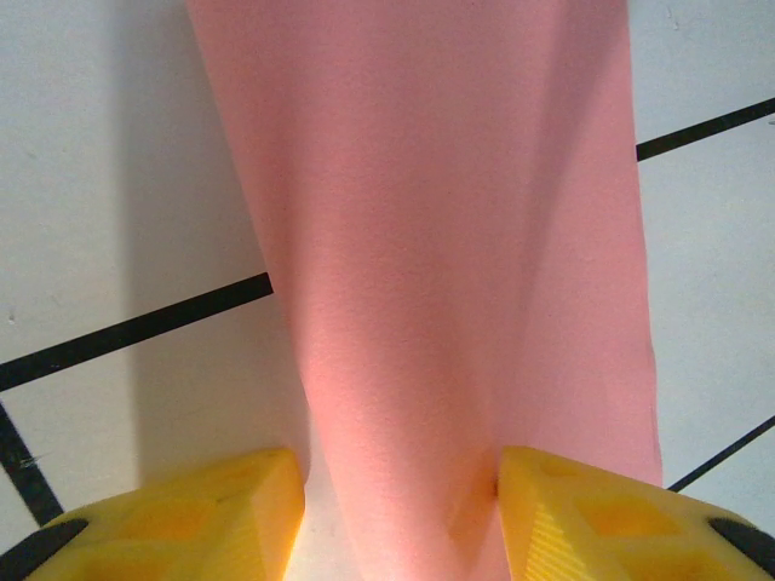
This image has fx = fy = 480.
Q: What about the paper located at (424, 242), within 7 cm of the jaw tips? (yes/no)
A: Yes
